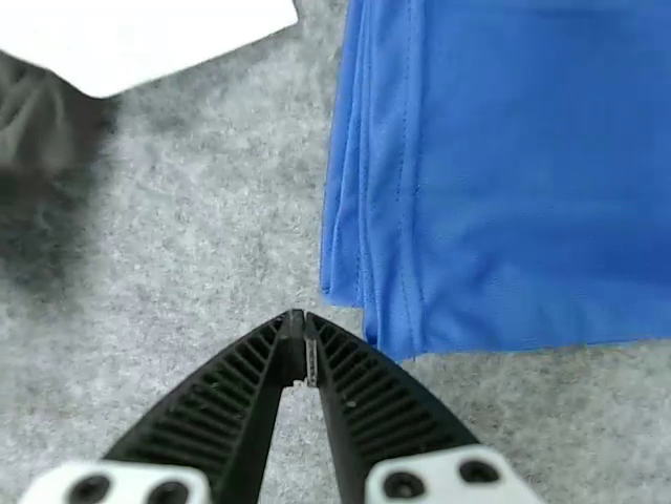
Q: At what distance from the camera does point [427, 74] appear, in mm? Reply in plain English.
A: Maybe 160 mm.
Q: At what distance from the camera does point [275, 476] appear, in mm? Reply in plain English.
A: Maybe 206 mm.
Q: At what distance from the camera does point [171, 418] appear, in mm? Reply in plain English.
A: Maybe 89 mm.
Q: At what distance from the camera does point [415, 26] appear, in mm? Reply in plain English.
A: Maybe 154 mm.
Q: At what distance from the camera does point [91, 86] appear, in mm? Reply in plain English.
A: Maybe 131 mm.
